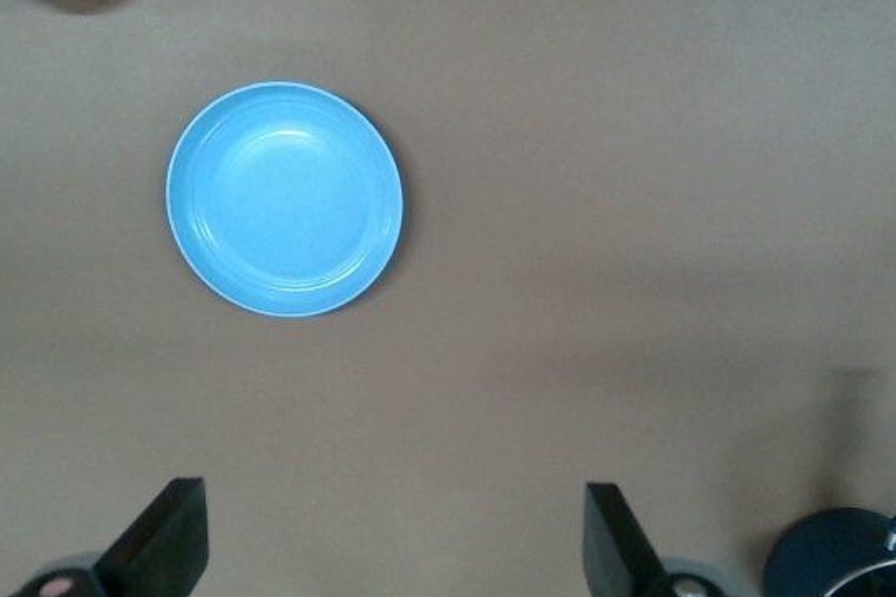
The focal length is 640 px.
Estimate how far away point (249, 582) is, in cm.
63.7
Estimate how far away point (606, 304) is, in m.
0.58
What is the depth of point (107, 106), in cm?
54.1
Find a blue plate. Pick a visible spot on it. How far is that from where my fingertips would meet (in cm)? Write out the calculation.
Where the fingertips would meet: pixel (401, 498), depth ≈ 16.4 cm
Blue plate: pixel (282, 178), depth ≈ 54.8 cm
Forward = object depth − fingertip depth = 54.8 − 16.4 = 38.4 cm
Right of the fingertips ≈ -12.7 cm
Down from the fingertips ≈ -13.4 cm
Straight-line distance = √(forward² + right² + down²) = √(38.4² + (-12.7)² + (-13.4)²) = 42.6 cm
